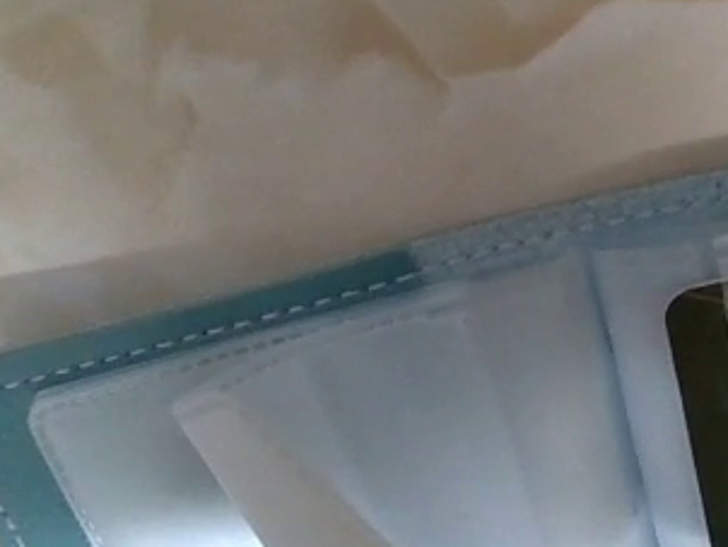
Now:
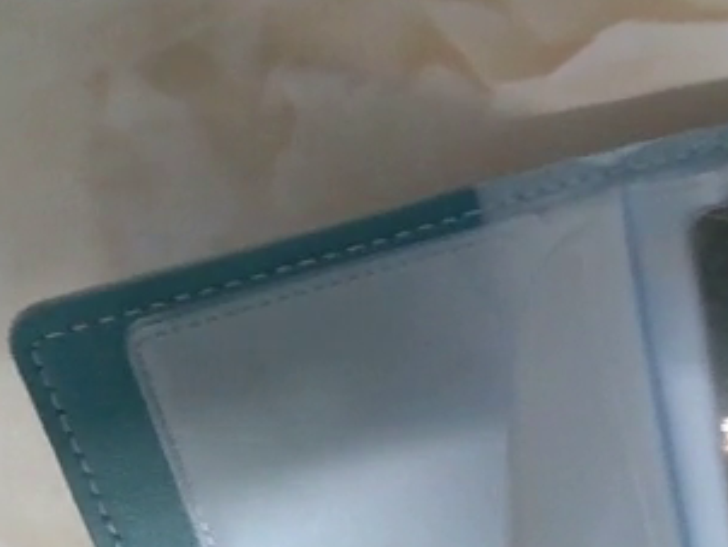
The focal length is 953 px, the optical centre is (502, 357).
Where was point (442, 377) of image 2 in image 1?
[381, 442]
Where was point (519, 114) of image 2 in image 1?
[481, 117]
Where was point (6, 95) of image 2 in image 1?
out of view
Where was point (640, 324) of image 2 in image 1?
[628, 391]
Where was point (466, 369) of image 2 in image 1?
[410, 435]
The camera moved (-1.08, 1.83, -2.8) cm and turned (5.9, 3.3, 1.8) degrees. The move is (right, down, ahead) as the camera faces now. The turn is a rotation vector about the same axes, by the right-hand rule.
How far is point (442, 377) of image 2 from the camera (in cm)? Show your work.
In image 1: (381, 442)
Lens distortion: small
With the camera's turn undone = (381, 442) rotated by (-5.9, -3.3, -1.8) degrees = (327, 548)
Parallax in y = 548 - 377 = 171 px
Pixels from centre = 548 - 357 = 191 px
Depth = (focal length * move down - pixels from centre * move ahead) / parallax = (953 * 1.83 - 191 * (-2.8)) / 171 = (1743.99 - (-534.8)) / 171 = 2278.79 / 171 = 13.3 cm
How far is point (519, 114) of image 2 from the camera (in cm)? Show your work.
In image 1: (481, 117)
Lens distortion: small
With the camera's turn undone = (481, 117) rotated by (-5.9, -3.3, -1.8) degrees = (421, 220)
Parallax in y = 220 - 114 = 106 px
Pixels from centre = 220 - 357 = -137 px
Depth = (focal length * move down - pixels from centre * move ahead) / parallax = (953 * 1.83 - (-137) * (-2.8)) / 106 = (1743.99 - 383.6) / 106 = 1360.39 / 106 = 12.8 cm
